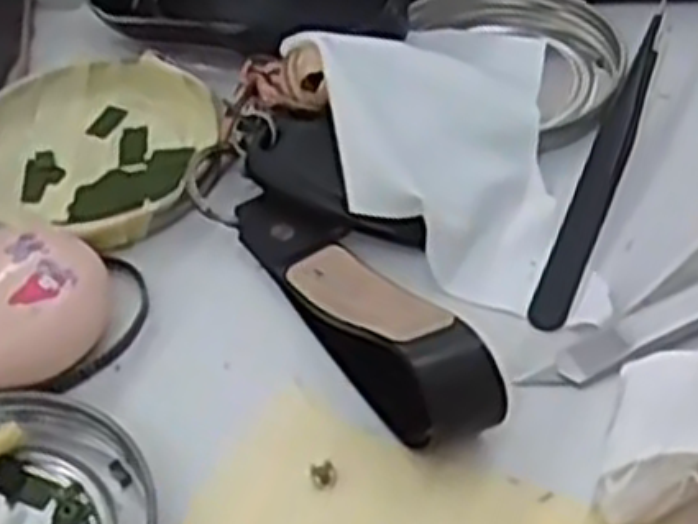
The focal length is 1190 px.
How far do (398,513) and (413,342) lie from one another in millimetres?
39

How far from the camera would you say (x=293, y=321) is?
31.5cm

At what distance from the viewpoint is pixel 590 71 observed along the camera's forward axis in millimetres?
382

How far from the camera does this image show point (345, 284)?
1.020ft

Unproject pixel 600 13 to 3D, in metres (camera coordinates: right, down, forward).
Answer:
(0.087, -0.086, 0.405)

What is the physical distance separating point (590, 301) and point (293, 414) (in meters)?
0.082

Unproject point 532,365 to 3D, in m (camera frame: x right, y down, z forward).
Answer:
(0.046, 0.026, 0.299)

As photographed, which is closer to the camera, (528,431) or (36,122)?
(528,431)

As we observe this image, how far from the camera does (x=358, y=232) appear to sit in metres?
0.327

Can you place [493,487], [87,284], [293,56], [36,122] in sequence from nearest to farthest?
[493,487] → [87,284] → [293,56] → [36,122]

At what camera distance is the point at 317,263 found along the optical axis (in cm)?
32.0

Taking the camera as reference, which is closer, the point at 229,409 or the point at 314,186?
the point at 229,409

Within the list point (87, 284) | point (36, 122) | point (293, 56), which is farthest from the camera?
point (36, 122)

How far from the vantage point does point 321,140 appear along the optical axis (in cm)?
33.5

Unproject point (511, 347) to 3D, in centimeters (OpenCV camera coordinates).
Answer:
(4.2, 2.2, 30.4)

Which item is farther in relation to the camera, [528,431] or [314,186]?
[314,186]

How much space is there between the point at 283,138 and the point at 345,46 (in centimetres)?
3.5

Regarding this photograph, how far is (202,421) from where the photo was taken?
0.298 meters

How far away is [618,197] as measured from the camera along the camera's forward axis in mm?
339

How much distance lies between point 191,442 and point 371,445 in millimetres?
44

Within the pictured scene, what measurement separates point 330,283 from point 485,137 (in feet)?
0.223

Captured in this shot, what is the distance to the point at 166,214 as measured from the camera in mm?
340

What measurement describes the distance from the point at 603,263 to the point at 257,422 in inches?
4.08
